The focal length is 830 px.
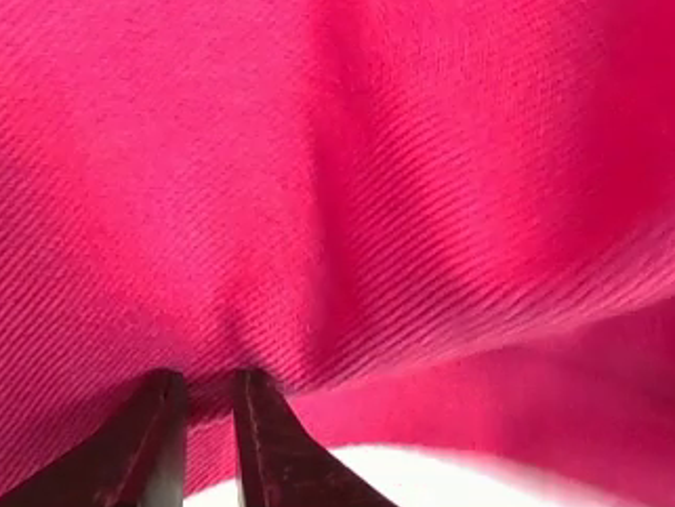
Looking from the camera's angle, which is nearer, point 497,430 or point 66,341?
point 66,341

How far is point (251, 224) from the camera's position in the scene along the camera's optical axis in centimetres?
16.3

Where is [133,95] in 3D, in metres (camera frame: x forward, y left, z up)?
(0.151, 0.038, 0.029)

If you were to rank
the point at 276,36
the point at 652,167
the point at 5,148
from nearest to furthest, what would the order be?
the point at 5,148 < the point at 276,36 < the point at 652,167

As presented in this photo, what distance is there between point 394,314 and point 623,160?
6.0 centimetres

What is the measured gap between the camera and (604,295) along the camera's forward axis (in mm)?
180

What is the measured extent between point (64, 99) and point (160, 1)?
0.025 meters

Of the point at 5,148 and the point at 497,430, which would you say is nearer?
the point at 5,148

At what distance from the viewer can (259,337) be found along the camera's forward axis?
0.160 metres

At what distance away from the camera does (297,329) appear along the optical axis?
0.163 metres

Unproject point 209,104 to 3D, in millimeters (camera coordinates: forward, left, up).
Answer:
(158, 25, 29)

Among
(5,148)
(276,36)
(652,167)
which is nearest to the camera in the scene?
(5,148)

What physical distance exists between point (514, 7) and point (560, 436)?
102mm

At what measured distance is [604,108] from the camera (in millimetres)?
182

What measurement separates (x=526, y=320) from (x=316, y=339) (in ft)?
0.149

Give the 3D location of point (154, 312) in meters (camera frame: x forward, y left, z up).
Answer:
(0.155, 0.035, -0.011)

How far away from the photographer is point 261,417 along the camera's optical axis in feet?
0.370

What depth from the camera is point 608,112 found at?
0.599ft

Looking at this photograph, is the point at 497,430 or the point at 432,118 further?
the point at 497,430

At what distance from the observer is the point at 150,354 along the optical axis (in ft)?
0.511

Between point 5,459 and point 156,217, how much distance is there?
2.14 inches

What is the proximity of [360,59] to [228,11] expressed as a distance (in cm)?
2.8

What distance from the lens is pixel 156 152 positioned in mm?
156
